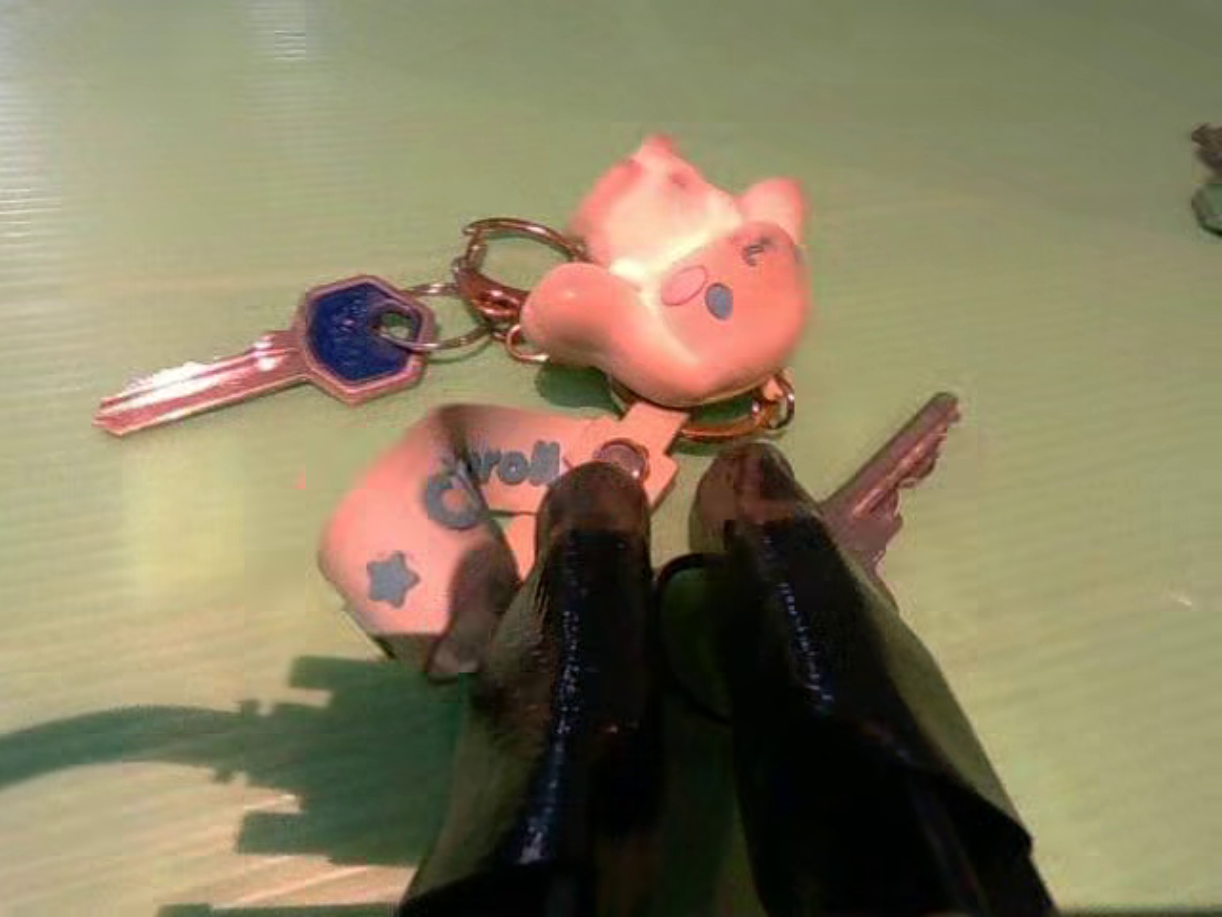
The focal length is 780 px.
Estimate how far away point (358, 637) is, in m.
0.100
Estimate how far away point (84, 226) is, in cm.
14.0
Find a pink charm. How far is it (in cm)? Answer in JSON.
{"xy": [690, 306], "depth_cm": 11.6}
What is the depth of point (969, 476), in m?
0.128
